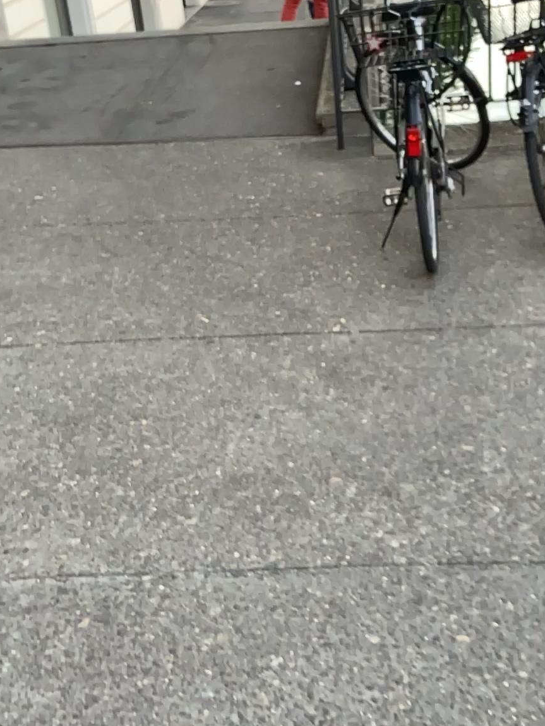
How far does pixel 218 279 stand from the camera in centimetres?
362

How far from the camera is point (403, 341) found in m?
3.07

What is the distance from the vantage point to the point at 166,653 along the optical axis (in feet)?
6.64

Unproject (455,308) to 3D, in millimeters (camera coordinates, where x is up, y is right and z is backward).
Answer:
(176, 589, -3250)

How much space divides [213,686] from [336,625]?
0.89 ft

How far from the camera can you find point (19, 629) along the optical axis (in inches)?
83.7

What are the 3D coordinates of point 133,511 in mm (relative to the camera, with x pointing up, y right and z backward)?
(-344, -323, -2441)

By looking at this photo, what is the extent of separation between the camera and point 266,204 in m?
4.34

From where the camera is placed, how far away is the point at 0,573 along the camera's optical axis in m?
2.29

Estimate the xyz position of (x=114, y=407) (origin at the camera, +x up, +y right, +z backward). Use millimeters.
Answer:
(-121, -436, -2871)

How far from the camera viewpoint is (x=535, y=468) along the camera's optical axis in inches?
96.0

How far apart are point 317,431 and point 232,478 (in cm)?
28

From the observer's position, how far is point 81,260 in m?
3.90

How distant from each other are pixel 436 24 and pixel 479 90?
330 mm

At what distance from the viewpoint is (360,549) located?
2.25 metres
